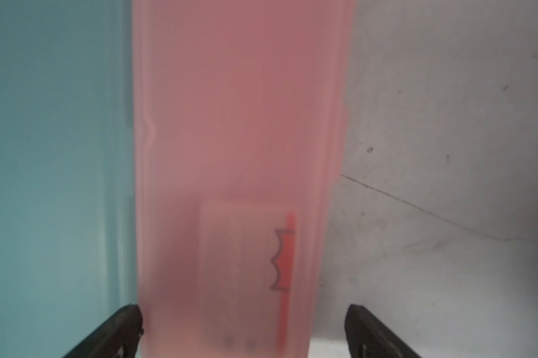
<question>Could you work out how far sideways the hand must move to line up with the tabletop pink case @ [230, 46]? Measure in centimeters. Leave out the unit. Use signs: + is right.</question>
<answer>-0.7</answer>
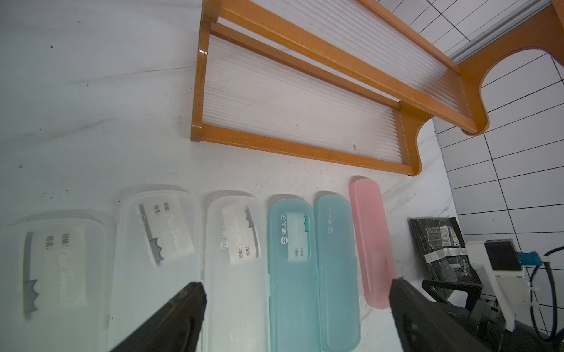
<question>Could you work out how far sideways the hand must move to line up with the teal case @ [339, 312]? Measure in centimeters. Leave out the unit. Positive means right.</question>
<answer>7.7</answer>
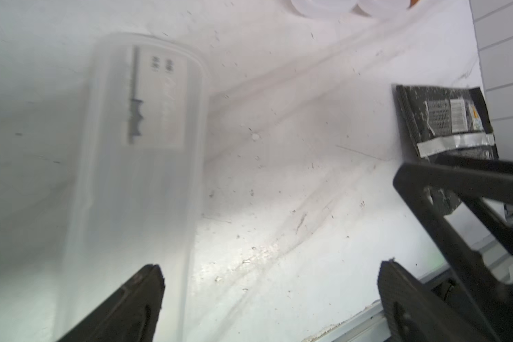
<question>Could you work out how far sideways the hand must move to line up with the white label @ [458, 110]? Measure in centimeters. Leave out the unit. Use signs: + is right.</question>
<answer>28.7</answer>
